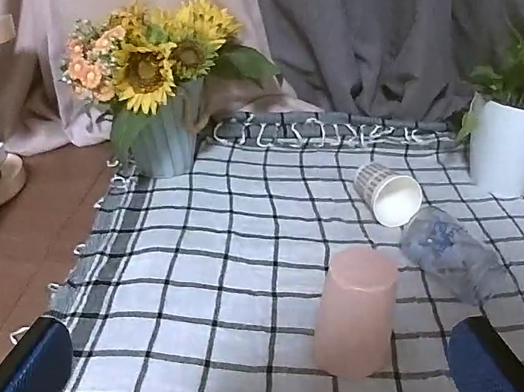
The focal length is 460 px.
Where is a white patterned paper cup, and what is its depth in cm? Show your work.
Position in the image: (387, 194)
Edge pixels: (367, 207), (409, 175)
Apparent size = sqrt((409 - 367)^2 + (207 - 175)^2) = 53 px
True size: about 6.9 cm
Distance from the camera = focal length * true size / apparent size = 460 * 6.9 / 53 = 59.9 cm
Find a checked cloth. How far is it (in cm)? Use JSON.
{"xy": [191, 356], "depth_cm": 40.8}
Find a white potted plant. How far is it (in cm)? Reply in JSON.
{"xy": [512, 140], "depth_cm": 60.2}
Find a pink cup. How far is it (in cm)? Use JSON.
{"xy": [355, 315], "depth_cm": 35.1}
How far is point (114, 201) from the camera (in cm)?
64.9
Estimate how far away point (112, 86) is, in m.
0.553
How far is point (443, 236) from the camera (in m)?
0.464
